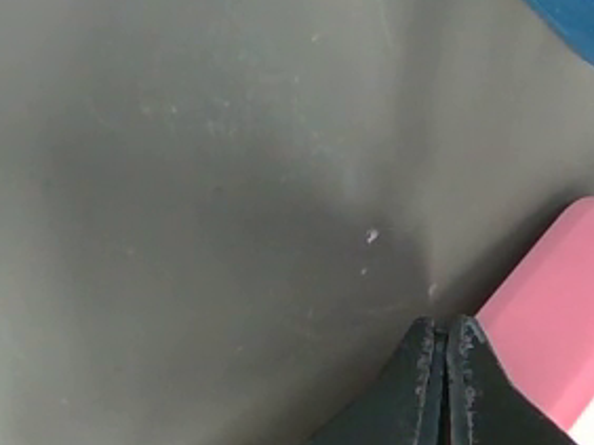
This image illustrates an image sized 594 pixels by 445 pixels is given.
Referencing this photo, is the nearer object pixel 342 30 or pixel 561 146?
pixel 342 30

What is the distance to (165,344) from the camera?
5.33 inches

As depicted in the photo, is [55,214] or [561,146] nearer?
[55,214]

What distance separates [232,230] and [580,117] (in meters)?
0.075

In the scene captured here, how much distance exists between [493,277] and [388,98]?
0.168 ft

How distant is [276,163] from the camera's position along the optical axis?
13.1 cm

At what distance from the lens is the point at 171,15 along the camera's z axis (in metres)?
0.114

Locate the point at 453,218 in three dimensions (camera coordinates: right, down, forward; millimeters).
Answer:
(30, -1, 154)

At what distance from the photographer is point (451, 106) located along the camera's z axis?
5.62 inches

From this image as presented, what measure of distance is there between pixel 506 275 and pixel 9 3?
10.7 centimetres

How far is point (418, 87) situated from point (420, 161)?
14mm

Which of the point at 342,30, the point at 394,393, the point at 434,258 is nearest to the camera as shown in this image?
the point at 394,393

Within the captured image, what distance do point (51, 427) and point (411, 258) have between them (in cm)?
6.7

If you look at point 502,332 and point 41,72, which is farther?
point 502,332

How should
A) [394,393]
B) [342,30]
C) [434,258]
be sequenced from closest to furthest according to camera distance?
[394,393]
[342,30]
[434,258]

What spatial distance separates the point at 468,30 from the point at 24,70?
0.230 ft

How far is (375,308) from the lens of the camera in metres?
0.154

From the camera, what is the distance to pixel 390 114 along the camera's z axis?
0.451 ft

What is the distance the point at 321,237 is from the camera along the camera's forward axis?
0.463 ft

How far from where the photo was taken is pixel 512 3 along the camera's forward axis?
140 millimetres

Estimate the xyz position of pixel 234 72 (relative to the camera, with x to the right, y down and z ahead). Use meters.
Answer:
(-0.008, -0.021, 0.121)

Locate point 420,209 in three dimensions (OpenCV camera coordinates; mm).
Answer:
(23, -2, 149)

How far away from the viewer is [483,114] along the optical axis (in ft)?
0.483
